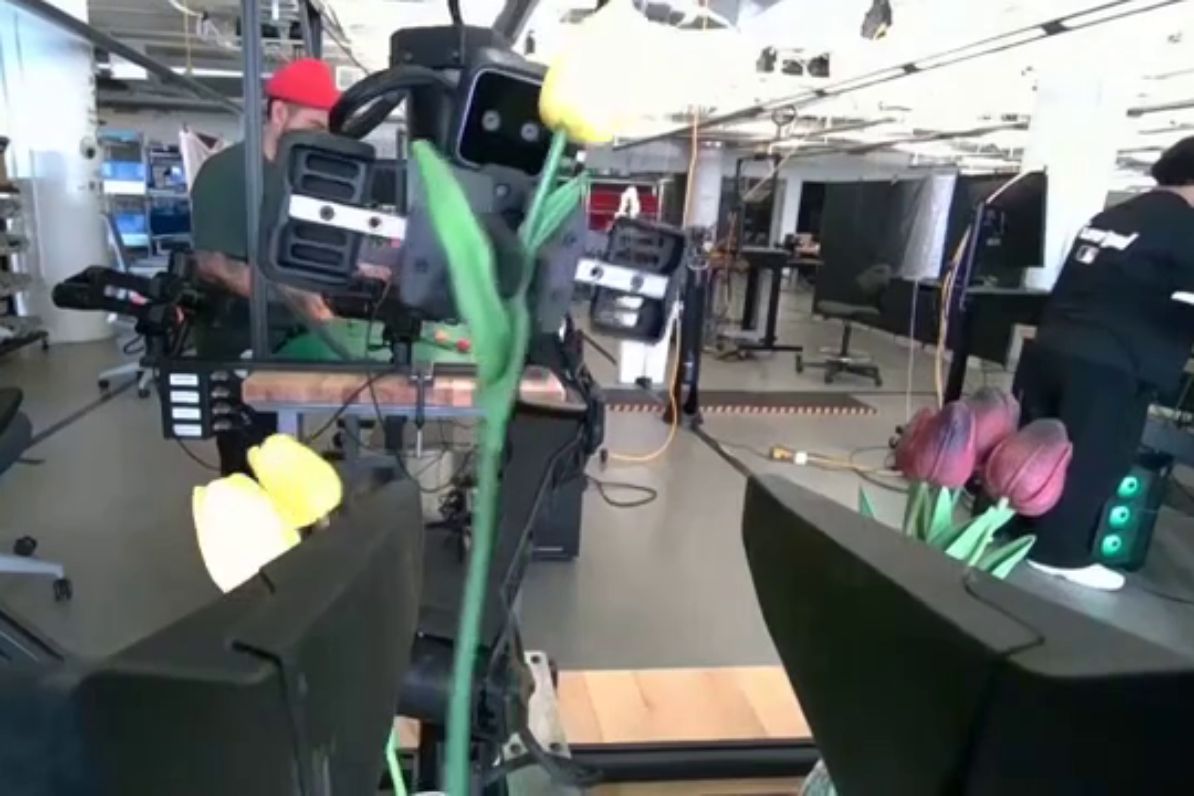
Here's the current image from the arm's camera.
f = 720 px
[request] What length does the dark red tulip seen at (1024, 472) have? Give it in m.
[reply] 0.048 m
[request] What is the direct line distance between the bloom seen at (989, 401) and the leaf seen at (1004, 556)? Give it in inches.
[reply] 3.1 in
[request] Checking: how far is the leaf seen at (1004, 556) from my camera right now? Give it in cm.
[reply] 36.2 cm
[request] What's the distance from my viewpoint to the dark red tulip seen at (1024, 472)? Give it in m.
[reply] 0.349 m
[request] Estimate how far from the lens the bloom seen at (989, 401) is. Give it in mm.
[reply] 378 mm
